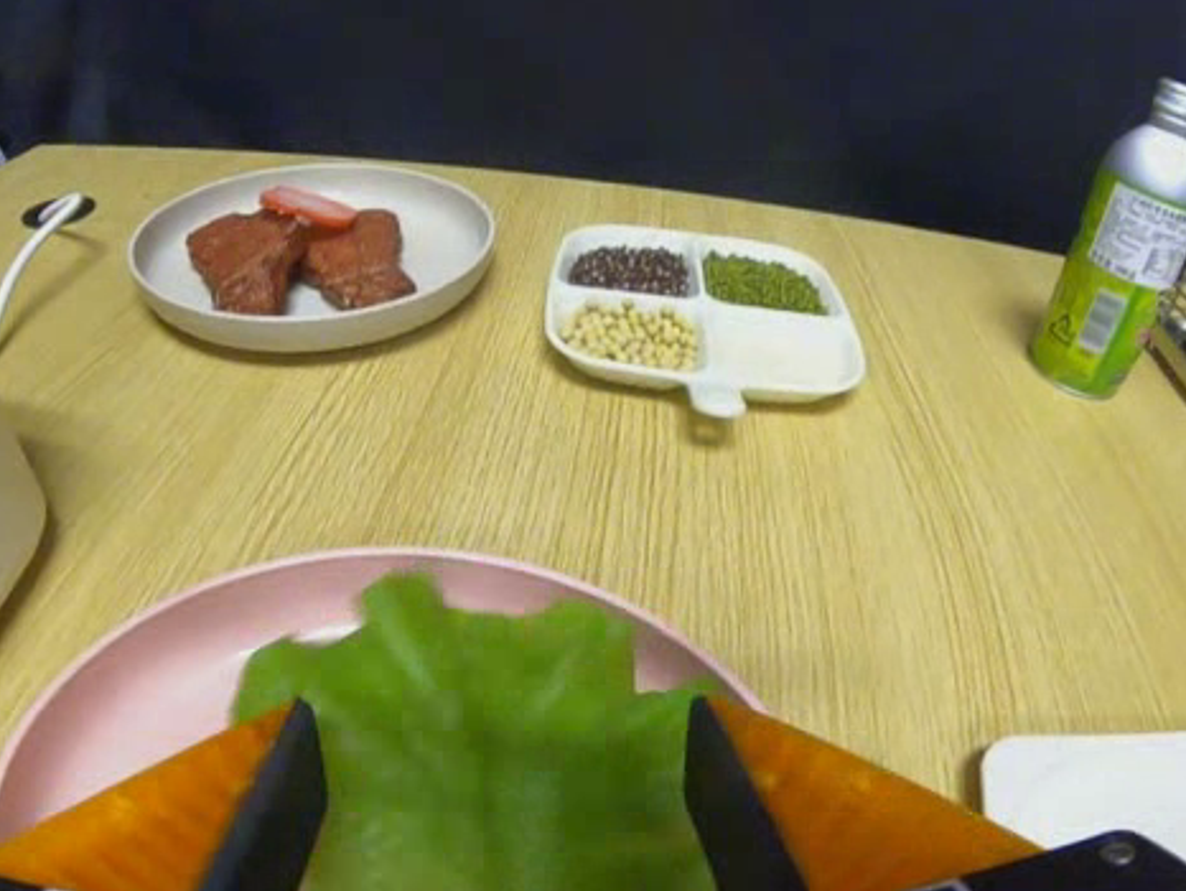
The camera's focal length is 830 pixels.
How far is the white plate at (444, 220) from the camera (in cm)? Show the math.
Actual size: about 21.6 cm
Opposite edges: (139, 286), (495, 227)
Size in pixels = sqrt((495 - 139)^2 + (286 - 227)^2) = 361 px
Distance from the camera = focal length * actual size / size in pixels = 830 * 21.6 / 361 = 49.7 cm
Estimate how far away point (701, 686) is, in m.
0.208
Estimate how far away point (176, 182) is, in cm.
61.2
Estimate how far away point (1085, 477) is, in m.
0.343
